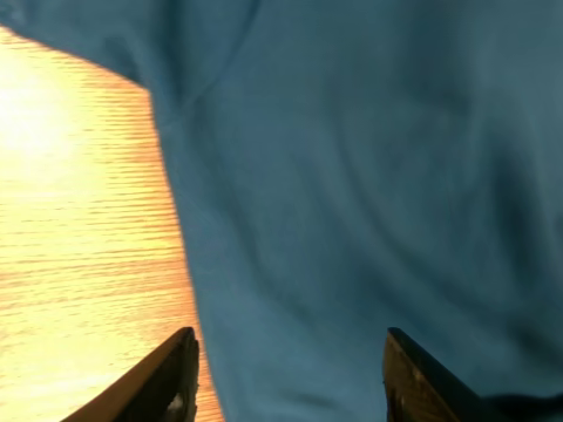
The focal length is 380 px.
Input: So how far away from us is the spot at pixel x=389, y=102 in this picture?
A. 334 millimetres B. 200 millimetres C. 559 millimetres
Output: B
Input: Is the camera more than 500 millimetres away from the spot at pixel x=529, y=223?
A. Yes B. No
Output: B
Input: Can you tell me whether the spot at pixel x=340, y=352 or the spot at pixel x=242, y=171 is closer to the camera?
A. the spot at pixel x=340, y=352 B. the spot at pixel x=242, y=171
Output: B
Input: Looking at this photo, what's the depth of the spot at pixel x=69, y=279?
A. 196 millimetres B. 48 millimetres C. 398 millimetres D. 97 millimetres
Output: A
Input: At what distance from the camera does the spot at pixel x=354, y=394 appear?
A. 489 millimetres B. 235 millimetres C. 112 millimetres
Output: B
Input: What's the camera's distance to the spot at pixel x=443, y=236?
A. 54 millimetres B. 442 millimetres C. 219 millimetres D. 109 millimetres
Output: C
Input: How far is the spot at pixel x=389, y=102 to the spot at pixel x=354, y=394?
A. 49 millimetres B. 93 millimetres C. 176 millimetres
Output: C
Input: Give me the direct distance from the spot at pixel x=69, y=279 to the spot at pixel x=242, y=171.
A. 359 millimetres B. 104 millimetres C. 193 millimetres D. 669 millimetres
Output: B
